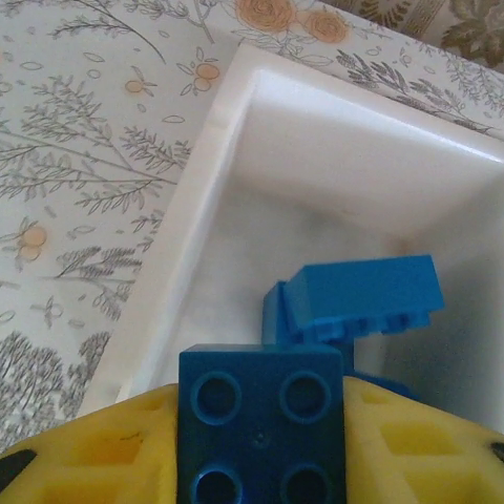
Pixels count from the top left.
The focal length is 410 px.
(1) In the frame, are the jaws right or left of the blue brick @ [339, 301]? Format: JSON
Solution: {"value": "left"}
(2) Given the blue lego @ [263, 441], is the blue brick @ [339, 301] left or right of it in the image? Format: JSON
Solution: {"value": "right"}
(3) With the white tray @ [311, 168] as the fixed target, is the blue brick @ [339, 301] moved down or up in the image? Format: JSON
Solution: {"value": "up"}
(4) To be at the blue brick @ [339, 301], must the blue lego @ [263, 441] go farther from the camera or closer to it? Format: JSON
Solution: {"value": "farther"}
